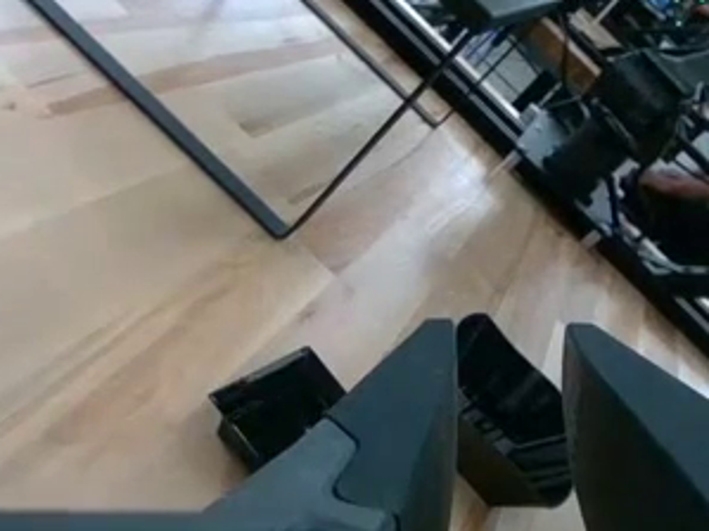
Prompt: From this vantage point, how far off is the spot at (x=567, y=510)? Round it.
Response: About 0.41 m

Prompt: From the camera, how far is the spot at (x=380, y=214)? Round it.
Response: About 0.51 m

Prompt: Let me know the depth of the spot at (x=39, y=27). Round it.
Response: About 0.40 m

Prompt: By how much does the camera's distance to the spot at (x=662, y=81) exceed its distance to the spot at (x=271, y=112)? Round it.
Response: About 0.19 m

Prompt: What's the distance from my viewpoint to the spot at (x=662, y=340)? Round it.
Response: About 0.70 m

